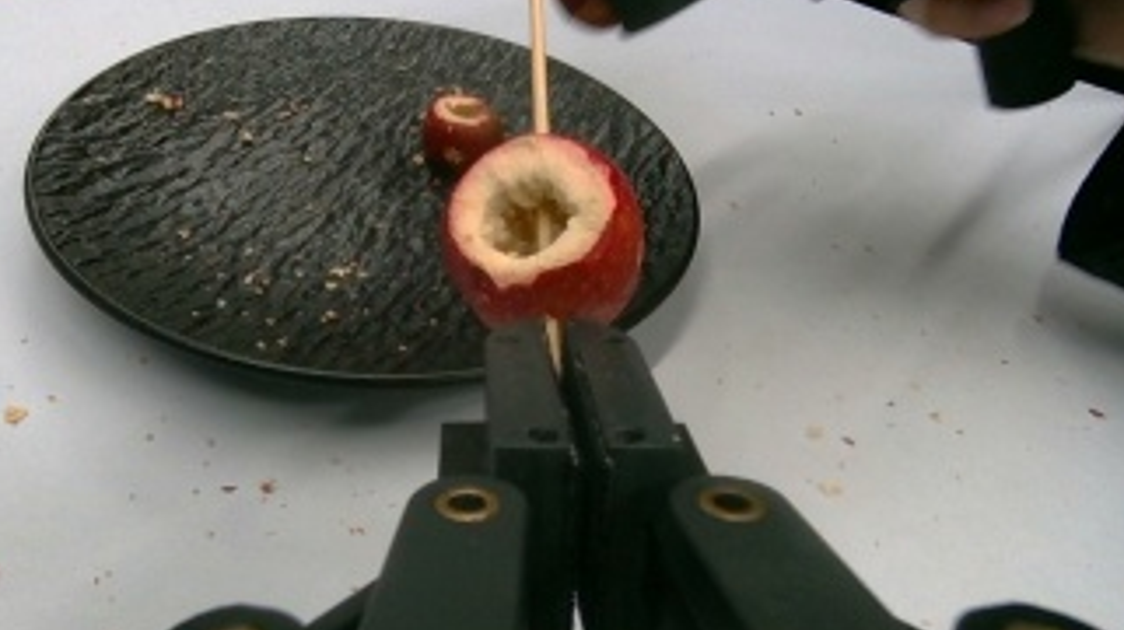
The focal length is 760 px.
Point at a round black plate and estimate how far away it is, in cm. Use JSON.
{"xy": [236, 204], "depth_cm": 23.6}
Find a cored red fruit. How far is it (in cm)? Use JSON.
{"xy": [544, 229], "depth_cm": 9.8}
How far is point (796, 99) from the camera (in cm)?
37.0
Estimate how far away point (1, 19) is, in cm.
32.8
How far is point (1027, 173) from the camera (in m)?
0.34
